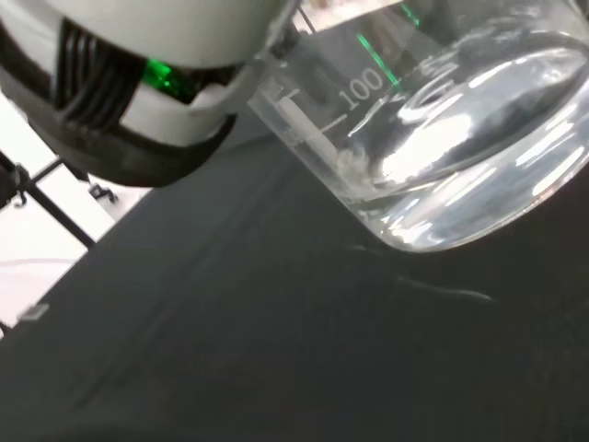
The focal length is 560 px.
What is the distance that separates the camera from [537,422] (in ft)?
0.655

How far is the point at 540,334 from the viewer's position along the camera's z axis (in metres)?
0.228

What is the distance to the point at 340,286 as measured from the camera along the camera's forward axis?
0.325 m

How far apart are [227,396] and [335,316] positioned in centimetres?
7.1

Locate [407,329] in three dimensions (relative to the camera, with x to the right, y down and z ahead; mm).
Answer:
(53, 51, 269)

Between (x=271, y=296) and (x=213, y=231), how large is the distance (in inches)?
5.91

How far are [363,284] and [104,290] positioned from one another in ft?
0.944

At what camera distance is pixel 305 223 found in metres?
0.412

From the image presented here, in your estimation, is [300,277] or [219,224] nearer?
[300,277]

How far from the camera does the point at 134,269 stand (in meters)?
0.513

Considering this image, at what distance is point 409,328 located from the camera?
269 mm

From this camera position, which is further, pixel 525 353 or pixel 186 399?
pixel 186 399

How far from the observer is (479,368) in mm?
230

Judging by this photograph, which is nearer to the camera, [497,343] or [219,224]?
[497,343]

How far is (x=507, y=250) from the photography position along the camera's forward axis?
277mm

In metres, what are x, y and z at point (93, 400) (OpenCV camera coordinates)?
(-0.132, 0.115, 0.367)

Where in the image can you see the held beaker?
(433, 137)

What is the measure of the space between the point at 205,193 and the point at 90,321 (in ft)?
0.573
